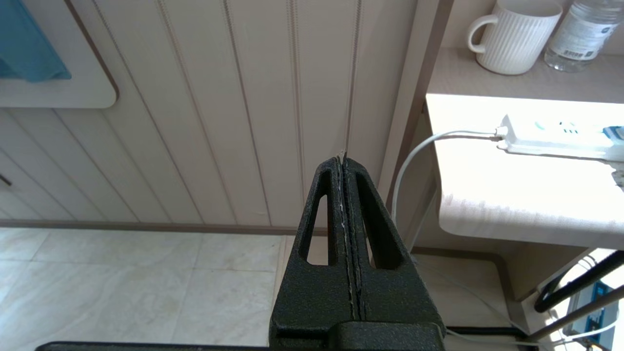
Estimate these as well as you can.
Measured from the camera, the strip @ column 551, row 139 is 38.9 centimeters away.
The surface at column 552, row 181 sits 37.7 centimeters from the camera.
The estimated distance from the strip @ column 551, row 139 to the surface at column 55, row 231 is 154.2 centimeters.
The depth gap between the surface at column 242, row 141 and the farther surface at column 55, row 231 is 35.5 centimeters.
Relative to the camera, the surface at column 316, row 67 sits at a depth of 66.2 centimeters.
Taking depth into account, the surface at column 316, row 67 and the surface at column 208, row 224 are 74.5 centimeters apart.
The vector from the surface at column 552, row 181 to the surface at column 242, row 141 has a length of 67.3 centimeters.
